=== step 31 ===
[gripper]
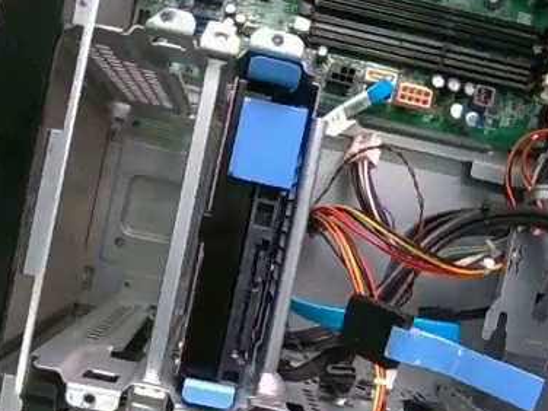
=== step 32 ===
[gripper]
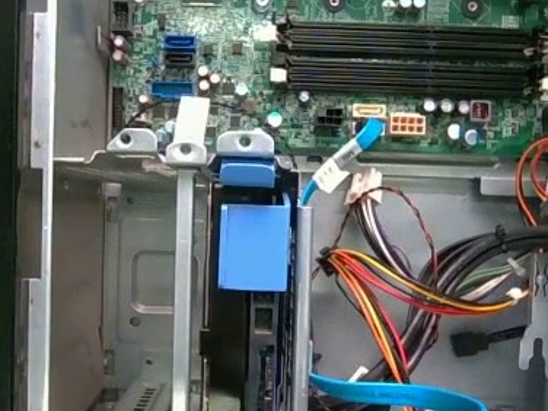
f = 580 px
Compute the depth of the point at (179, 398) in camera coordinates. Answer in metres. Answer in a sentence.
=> The point at (179, 398) is at a depth of 0.177 m.
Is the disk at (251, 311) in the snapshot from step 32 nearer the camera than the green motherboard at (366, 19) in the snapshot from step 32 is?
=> Yes.
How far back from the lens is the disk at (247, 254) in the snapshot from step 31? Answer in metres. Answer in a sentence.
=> By my estimate, the disk at (247, 254) in the snapshot from step 31 is 0.189 m from the camera.
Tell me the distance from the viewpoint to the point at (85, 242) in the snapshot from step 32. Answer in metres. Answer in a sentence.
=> From where the picture was taken, the point at (85, 242) in the snapshot from step 32 is about 0.282 m away.
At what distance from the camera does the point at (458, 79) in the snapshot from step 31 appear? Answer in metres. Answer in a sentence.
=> The z-distance from the camera to the point at (458, 79) in the snapshot from step 31 is 0.331 m.
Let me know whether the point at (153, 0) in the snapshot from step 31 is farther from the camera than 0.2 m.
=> Yes.
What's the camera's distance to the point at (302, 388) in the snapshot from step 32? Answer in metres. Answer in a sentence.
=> The point at (302, 388) in the snapshot from step 32 appears at a camera distance of 0.185 m.
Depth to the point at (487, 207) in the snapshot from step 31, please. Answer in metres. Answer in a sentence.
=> The z-distance from the camera to the point at (487, 207) in the snapshot from step 31 is 0.291 m.
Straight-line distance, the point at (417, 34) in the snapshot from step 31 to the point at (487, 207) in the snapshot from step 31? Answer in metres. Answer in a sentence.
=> distance from the point at (417, 34) in the snapshot from step 31 to the point at (487, 207) in the snapshot from step 31 is roughly 0.107 m
